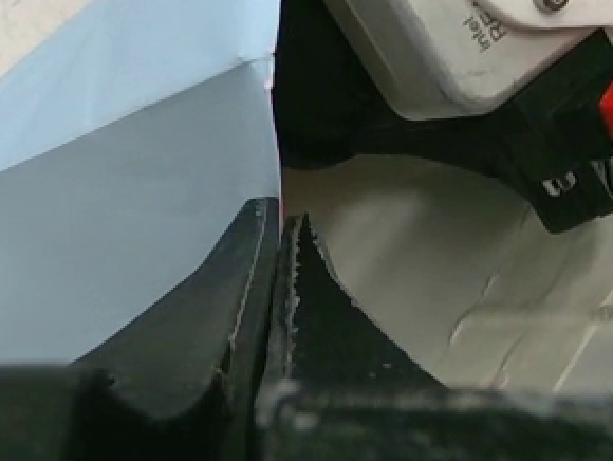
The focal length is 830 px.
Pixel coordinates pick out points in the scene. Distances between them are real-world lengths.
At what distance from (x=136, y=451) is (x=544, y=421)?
22 millimetres

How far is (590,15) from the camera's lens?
0.414ft

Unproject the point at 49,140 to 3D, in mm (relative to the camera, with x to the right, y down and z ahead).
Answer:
(-60, -21, 194)

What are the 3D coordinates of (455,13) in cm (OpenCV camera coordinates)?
(2.3, -3.3, 12.5)

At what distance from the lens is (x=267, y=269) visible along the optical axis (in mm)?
112

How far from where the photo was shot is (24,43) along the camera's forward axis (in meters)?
0.455

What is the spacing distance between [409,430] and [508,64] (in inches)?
4.12

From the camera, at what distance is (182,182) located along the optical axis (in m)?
0.174

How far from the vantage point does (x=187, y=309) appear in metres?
0.097

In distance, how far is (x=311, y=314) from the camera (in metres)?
0.096

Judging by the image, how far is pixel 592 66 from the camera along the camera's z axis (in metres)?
0.133

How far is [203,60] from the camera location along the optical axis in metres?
0.150

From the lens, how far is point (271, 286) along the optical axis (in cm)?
10.5

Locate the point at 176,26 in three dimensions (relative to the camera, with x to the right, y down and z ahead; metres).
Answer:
(-0.025, -0.039, 0.158)
